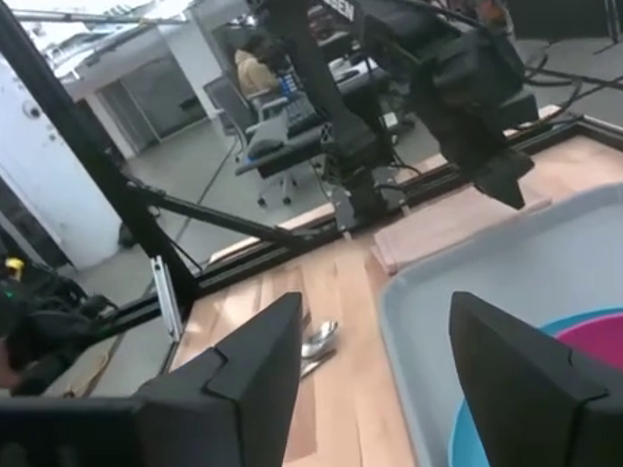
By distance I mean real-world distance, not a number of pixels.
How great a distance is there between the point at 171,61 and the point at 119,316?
171.62 inches

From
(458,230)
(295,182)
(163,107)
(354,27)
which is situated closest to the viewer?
(354,27)

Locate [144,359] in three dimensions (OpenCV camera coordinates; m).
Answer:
(-0.265, 0.200, 0.708)

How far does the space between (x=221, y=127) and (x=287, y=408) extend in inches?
197.93

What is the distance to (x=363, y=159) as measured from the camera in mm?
701

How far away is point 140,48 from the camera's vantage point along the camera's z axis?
14.841ft

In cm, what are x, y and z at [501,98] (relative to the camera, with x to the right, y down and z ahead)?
(18.6, -13.2, 41.7)

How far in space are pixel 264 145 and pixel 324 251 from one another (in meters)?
0.649

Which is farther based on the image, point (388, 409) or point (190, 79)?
point (190, 79)

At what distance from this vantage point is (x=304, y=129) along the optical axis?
131.9 centimetres

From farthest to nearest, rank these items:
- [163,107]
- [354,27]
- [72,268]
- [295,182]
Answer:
[163,107] > [72,268] > [295,182] > [354,27]

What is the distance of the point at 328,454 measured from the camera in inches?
15.69

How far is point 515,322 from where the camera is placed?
3.31 inches

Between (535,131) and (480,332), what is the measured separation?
76.5 centimetres

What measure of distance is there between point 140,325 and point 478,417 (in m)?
0.829

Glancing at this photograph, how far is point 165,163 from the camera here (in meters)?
4.768

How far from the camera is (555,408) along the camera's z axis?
0.061 meters

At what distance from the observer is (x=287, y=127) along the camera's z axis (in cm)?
138.8

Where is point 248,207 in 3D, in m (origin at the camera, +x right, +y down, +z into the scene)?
(-0.511, -0.212, 3.627)

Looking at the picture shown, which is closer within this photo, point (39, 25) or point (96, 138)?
point (96, 138)

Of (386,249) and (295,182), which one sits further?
(295,182)

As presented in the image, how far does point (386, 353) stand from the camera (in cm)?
47.3

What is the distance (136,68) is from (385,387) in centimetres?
491.6
